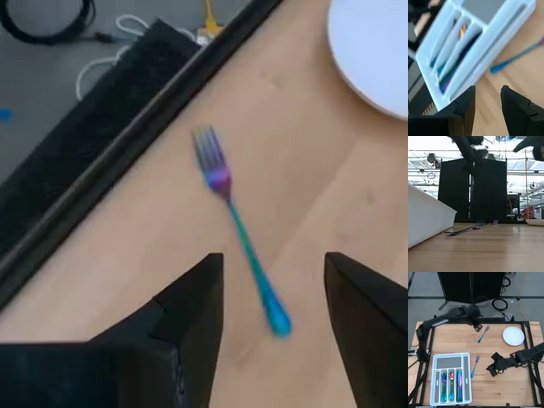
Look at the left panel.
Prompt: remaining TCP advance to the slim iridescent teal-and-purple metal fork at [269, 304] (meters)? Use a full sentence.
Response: Projected onto the approach axis, the distance from the fingertips to the slim iridescent teal-and-purple metal fork at [269, 304] comes to 0.176 meters.

